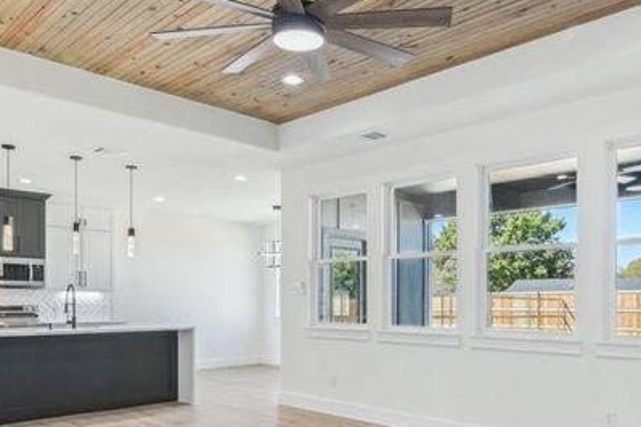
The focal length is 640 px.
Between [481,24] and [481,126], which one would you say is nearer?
[481,24]

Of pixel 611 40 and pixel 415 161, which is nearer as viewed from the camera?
pixel 611 40

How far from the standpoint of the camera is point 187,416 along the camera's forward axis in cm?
650

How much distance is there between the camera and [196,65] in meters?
5.20

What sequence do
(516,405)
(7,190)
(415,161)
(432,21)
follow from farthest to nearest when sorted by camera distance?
(7,190)
(415,161)
(516,405)
(432,21)

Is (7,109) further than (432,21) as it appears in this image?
Yes

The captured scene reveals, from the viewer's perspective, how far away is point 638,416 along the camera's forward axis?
14.2ft

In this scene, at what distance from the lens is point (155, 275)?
35.4 ft

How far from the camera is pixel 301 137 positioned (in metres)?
6.68

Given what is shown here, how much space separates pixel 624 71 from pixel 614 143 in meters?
0.59

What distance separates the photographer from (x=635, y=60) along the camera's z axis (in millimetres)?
4245

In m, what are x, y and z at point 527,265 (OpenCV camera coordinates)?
(1.74, 0.46, 5.31)

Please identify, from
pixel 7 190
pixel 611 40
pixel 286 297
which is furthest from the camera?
pixel 7 190

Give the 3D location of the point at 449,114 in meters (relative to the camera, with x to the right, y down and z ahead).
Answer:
(1.08, -0.80, 5.49)

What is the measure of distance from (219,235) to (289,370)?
16.8 ft

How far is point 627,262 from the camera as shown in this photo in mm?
4689

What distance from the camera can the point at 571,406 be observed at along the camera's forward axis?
4.71m

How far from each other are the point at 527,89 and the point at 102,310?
756cm

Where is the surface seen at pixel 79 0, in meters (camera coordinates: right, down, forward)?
(-1.47, -1.27, 4.18)

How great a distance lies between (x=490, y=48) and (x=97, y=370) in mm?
5015

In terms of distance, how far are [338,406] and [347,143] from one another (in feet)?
8.91

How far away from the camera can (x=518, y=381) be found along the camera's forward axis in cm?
507

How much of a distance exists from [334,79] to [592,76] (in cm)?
203
